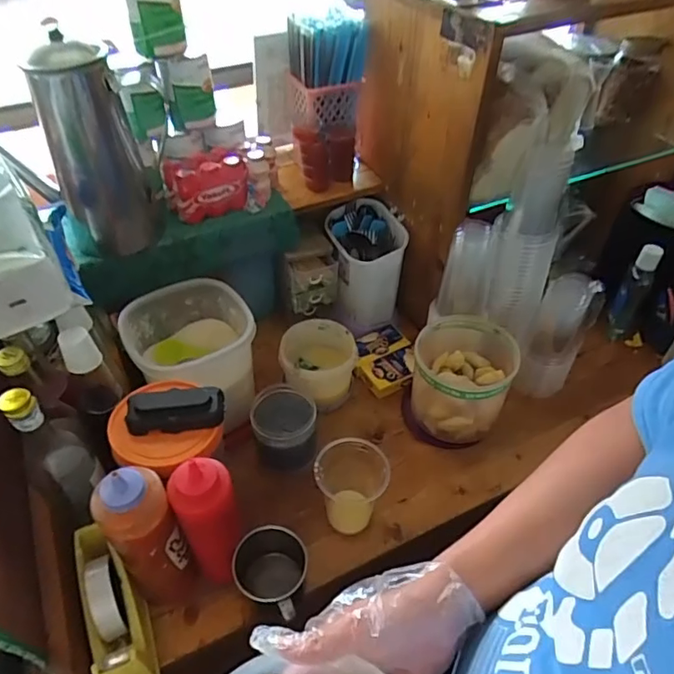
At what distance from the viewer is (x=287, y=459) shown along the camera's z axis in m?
0.761

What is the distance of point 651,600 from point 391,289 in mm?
680

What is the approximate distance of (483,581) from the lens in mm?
398

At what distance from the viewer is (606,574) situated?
0.265m

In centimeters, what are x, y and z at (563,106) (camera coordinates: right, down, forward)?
(31.6, -32.2, 76.6)

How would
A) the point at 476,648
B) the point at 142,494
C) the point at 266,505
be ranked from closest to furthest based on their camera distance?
the point at 476,648, the point at 142,494, the point at 266,505

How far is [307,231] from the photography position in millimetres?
891

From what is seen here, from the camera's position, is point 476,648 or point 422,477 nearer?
point 476,648

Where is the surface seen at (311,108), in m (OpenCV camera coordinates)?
(-0.041, -0.354, 0.838)

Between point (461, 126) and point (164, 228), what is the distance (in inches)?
17.87

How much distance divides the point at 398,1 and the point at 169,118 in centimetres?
35.8

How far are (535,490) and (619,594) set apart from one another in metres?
0.168

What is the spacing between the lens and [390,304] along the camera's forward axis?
90.6 cm

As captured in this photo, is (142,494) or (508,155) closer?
(142,494)

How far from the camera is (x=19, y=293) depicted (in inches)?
20.02

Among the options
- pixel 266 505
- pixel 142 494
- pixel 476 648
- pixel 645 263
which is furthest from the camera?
pixel 645 263

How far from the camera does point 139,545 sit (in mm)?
513

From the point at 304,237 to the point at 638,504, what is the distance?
2.275ft

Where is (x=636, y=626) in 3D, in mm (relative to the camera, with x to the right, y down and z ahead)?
(133, 129, 234)

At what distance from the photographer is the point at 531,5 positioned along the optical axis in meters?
0.645

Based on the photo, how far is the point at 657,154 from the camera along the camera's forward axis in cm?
92.0

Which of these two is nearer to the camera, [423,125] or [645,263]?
[423,125]

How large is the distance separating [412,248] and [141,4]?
493mm
